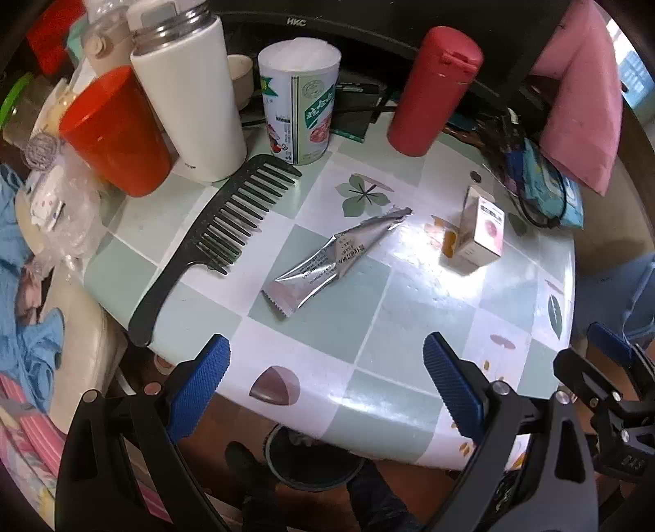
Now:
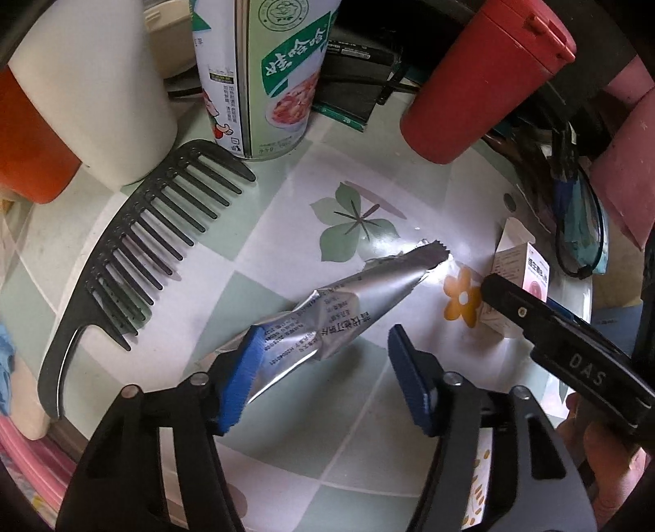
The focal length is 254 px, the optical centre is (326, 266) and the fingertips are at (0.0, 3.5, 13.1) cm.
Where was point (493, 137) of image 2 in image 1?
[459, 132]
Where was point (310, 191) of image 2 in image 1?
[333, 180]
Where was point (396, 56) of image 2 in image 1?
[381, 85]
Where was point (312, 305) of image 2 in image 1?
[332, 244]
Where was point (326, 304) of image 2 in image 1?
[340, 243]
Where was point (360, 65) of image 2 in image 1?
[356, 97]
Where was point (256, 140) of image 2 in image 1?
[301, 152]
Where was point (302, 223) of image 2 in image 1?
[331, 197]
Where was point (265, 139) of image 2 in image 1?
[305, 152]
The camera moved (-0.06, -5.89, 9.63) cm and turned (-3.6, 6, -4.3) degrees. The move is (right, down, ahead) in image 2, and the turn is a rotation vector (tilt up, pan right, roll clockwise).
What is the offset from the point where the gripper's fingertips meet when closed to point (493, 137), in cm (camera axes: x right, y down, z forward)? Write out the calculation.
Match in image 1: (459, 132)
Lens distortion: too large to triangulate
Depth by eye ≈ 19.0 cm
Right of the camera ≈ 17.0 cm
Down from the camera ≈ -13.1 cm
From the fingertips = (right, down, depth) - fingertips = (17.0, -13.1, 19.0) - (0.0, 3.5, 13.1) = (17.0, -16.6, 5.9) cm
Is that point where the fingertips would close? no
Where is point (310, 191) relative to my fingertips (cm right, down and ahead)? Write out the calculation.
Match in image 1: (333, 180)
Lens distortion: too large to triangulate
Depth by eye ≈ 14.8 cm
Right of the camera = (x - centre x) × depth / focal length = (310 - 326) × 14.8 / 254 = -0.9 cm
Down from the camera = (y - centre y) × depth / focal length = (191 - 266) × 14.8 / 254 = -4.4 cm
From the fingertips = (right, down, depth) - fingertips = (-0.9, -4.4, 14.8) - (0.0, 3.5, 13.1) = (-0.9, -7.9, 1.7) cm
Is that point where the fingertips would close? no
